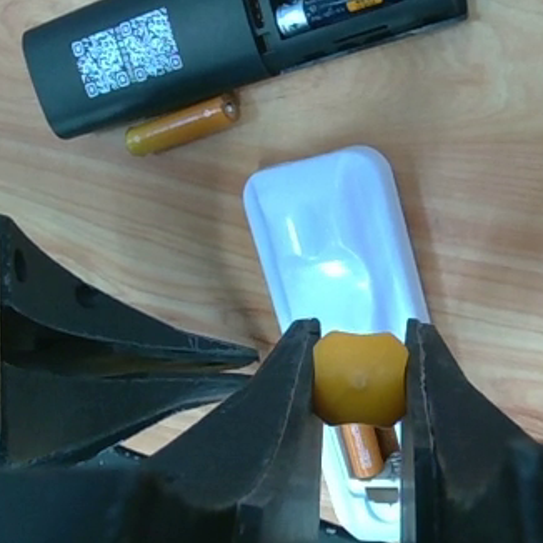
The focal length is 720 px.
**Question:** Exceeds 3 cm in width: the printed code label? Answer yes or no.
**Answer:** No.

